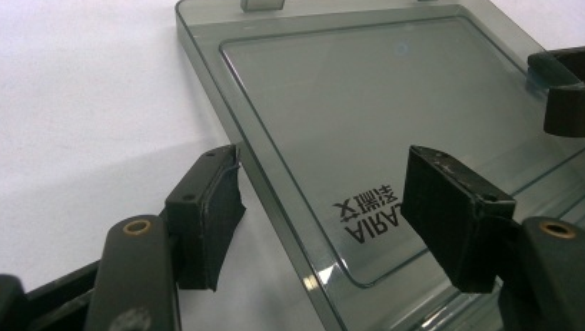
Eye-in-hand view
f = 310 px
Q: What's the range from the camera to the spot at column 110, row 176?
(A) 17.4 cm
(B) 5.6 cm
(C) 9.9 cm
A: (C) 9.9 cm
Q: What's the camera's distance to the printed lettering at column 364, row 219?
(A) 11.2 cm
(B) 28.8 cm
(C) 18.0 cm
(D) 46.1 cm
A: (A) 11.2 cm
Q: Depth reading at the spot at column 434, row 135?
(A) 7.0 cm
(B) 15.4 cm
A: (B) 15.4 cm
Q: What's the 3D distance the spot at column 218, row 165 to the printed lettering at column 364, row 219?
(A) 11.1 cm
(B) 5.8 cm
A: (B) 5.8 cm
